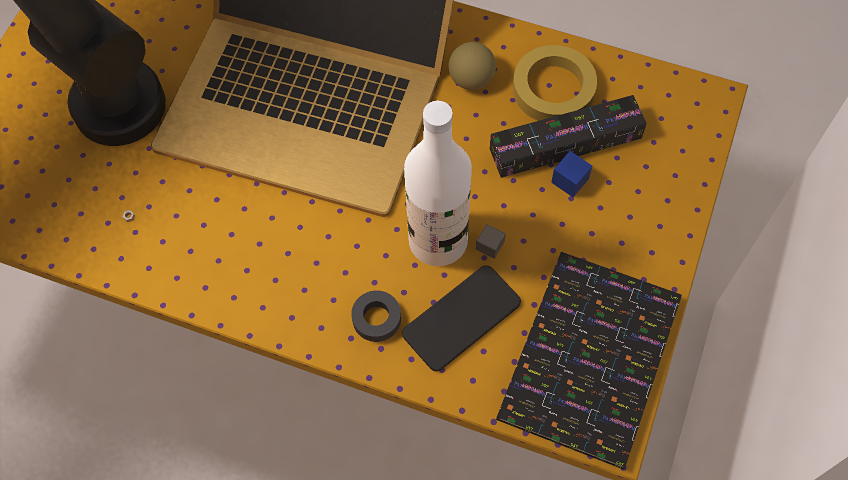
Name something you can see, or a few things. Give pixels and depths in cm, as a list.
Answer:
- book (590, 360): 126.0 cm
- bottle (438, 191): 115.6 cm

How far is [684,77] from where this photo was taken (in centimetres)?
144.7

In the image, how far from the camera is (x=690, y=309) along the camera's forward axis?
2.08 m

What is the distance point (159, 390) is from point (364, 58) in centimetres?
89.5

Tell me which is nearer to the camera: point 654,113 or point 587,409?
point 587,409

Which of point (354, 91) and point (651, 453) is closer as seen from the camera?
point (354, 91)

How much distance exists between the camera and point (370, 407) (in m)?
2.00

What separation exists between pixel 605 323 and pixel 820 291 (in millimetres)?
249

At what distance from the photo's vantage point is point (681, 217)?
1.35 metres

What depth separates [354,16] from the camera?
142.8 centimetres

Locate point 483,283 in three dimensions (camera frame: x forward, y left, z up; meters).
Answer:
(1.310, -0.074, -0.054)

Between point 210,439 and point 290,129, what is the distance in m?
0.81

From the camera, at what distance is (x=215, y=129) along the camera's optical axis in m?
1.41

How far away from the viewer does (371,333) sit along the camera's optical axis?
1272 millimetres

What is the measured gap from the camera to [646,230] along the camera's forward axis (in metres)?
1.35

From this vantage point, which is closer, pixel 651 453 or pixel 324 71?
pixel 324 71

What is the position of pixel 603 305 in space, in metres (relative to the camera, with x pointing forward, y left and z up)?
(1.290, -0.221, -0.081)

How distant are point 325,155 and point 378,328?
25.8 cm
